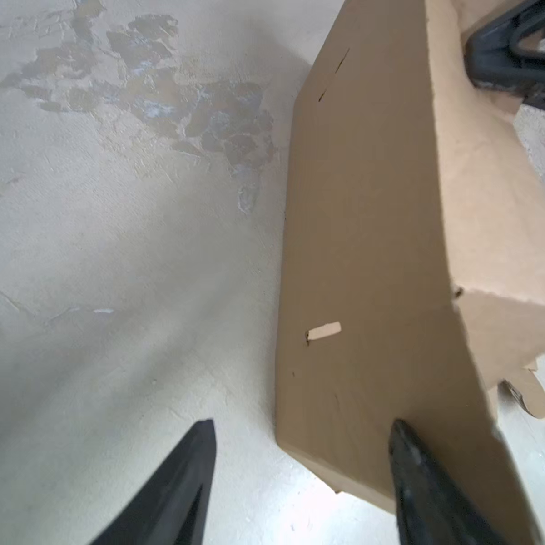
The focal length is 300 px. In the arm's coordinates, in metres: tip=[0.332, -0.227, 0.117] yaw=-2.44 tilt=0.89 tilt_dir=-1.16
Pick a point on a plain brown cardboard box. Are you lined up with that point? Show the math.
Plain brown cardboard box: at (427, 252)
Where the gripper would land if it went straight down: (246, 414)
Offset right in the image: about 0.025 m
Offset up in the image: about 0.047 m
Image right, in the arm's axes = (cos(yaw), sin(yaw)) = (cos(-2.44), sin(-2.44)) = (-0.764, -0.645)
Image up, in the arm's axes = (-sin(yaw), cos(yaw)) = (0.645, -0.764)
Move = offset right * image right + offset up * image up = 0.025 * (-0.764, -0.645) + 0.047 * (0.645, -0.764) = (0.011, -0.052) m
New position = tip + move = (0.332, -0.227) + (0.011, -0.052) = (0.343, -0.279) m
Length of the move = sqrt(0.011^2 + (-0.052)^2) = 0.053 m
Lined up (within 0.02 m)? 0.053 >= 0.02, so no
